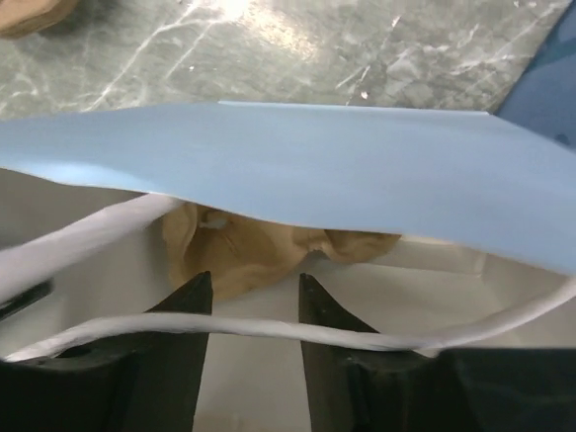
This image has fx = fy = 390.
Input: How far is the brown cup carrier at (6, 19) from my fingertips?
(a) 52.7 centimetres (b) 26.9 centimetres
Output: b
